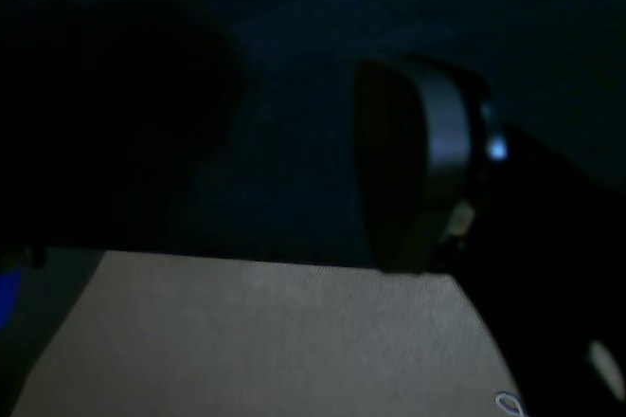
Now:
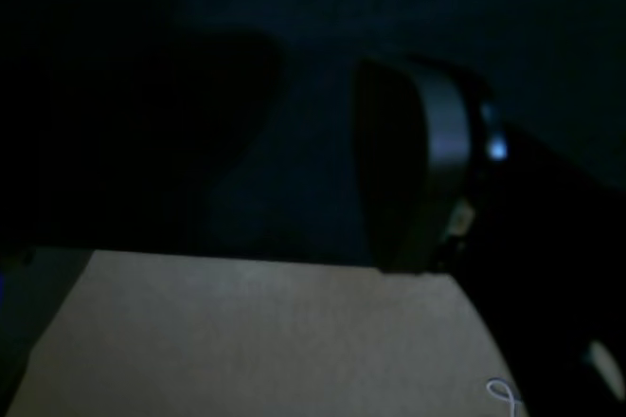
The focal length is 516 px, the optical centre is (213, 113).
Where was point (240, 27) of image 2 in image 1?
[241, 48]
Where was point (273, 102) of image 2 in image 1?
[271, 115]
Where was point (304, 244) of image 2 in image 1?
[300, 247]
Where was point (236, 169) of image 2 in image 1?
[237, 176]
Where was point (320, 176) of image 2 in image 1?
[314, 183]
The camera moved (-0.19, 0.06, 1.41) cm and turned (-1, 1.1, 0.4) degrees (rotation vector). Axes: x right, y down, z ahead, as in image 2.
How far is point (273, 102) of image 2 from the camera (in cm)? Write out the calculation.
Same point in image 1: (271, 115)
Lens distortion: small
Corrected for the turn = (271, 115) rotated by (1, -1.1, -0.4) degrees = (261, 106)
Disparity in x = 261 - 273 = -12 px
Pixels from centre = 261 - 213 = 48 px
Depth = (focal length × move right - pixels from centre × move ahead) / disparity = (516 × (-0.19) - 48 × 1.41) / (-12) = (-98.04 - 67.68) / (-12) = -165.72 / (-12) = 13.8 cm
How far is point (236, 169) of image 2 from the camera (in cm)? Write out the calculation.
Same point in image 1: (237, 176)
Lens distortion: small
Corrected for the turn = (237, 176) rotated by (1, -1.1, -0.4) degrees = (227, 167)
Disparity in x = 227 - 236 = -9 px, too small to triangulate
Estimated depth ≈ 15.1 cm
